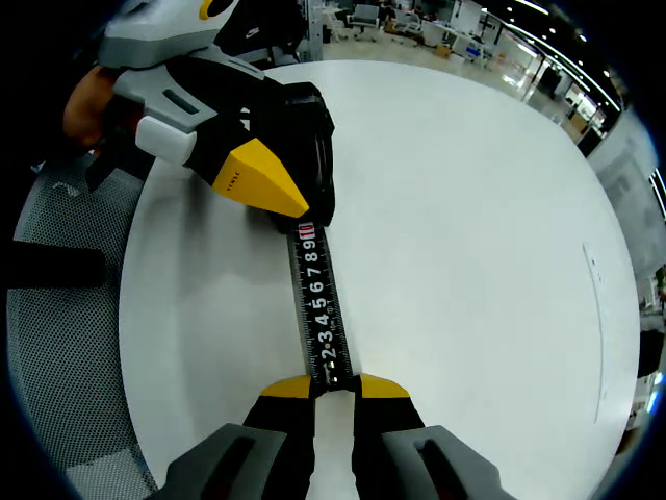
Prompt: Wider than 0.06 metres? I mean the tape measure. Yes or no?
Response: No.

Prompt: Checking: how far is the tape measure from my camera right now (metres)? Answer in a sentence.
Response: The photo places the tape measure at a depth of 0.124 metres.

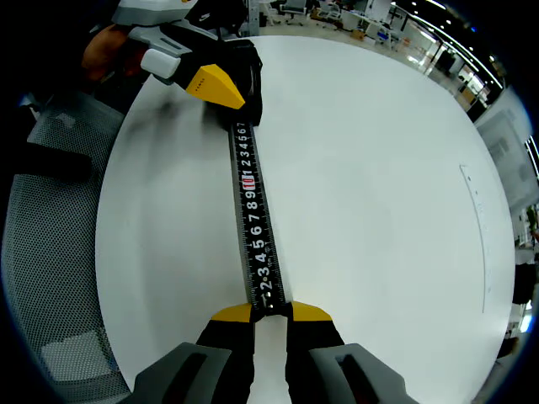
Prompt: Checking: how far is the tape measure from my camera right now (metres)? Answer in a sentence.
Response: The photo places the tape measure at a depth of 0.122 metres.

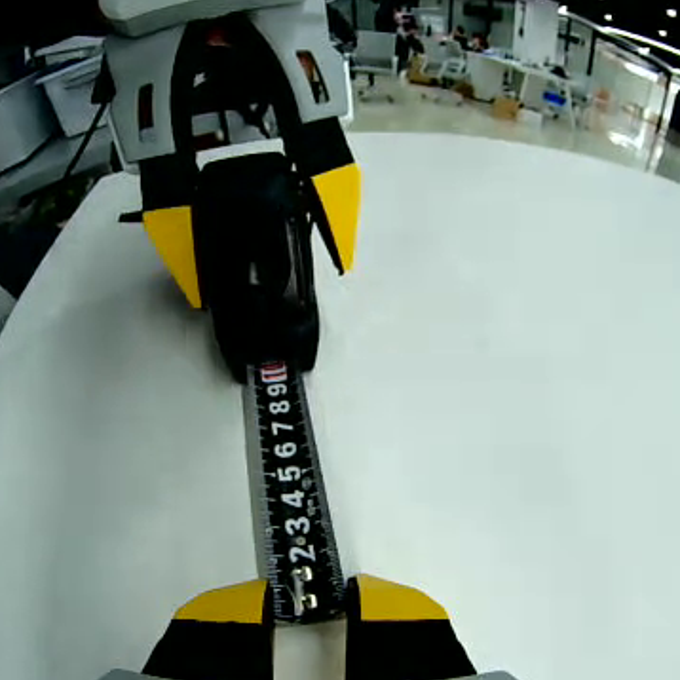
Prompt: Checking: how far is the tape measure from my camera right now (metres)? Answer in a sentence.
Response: The photo places the tape measure at a depth of 0.116 metres.

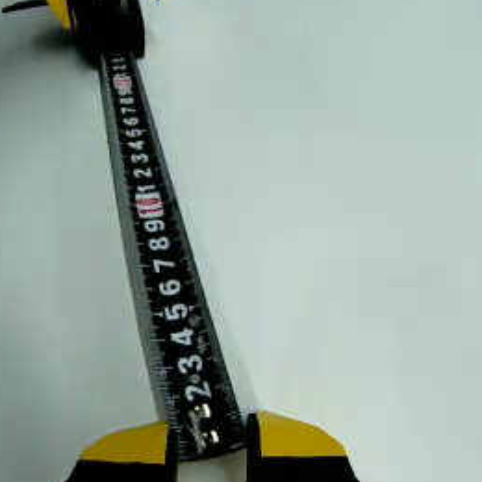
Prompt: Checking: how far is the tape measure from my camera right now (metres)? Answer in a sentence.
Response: The photo places the tape measure at a depth of 0.126 metres.

